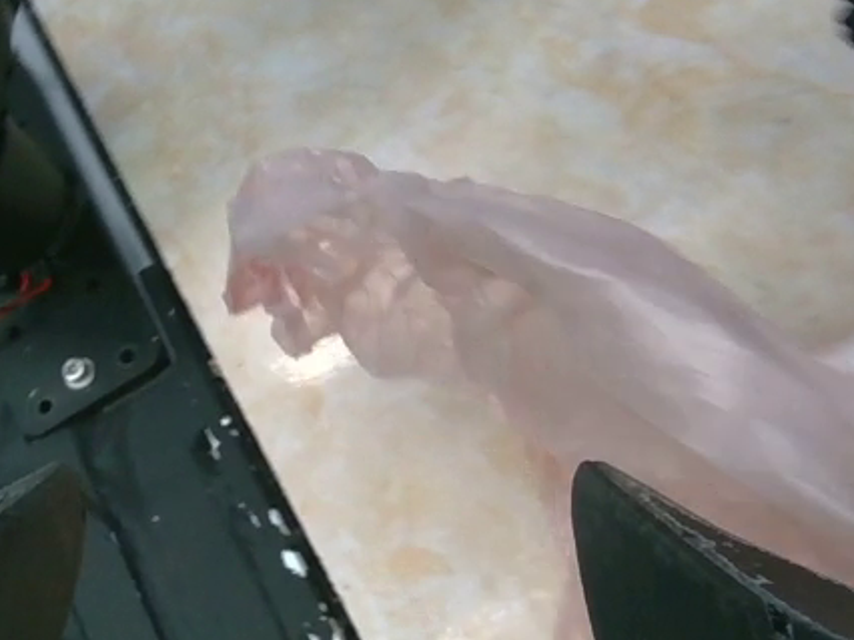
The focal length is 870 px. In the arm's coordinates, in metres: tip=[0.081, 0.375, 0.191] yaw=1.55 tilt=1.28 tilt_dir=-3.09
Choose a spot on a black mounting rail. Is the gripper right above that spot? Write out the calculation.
Black mounting rail: pixel (103, 378)
Spot straight below the gripper: (443, 609)
Error right in the image ~ -0.136 m
Error up in the image ~ 0.095 m
Image right, in the arm's axes = (cos(yaw), sin(yaw)) = (cos(1.55), sin(1.55)) = (0.021, 1.000)
Image up, in the arm's axes = (-sin(yaw), cos(yaw)) = (-1.000, 0.021)
Move = error right * image right + error up * image up = -0.136 * (0.021, 1.000) + 0.095 * (-1.000, 0.021) = (-0.098, -0.134) m
Goal = tip + move = (0.081, 0.375) + (-0.098, -0.134) = (-0.017, 0.241) m
Length of the move = sqrt((-0.098)**2 + (-0.134)**2) = 0.166 m
Lined up (within 0.02 m)? 0.166 >= 0.02, so no
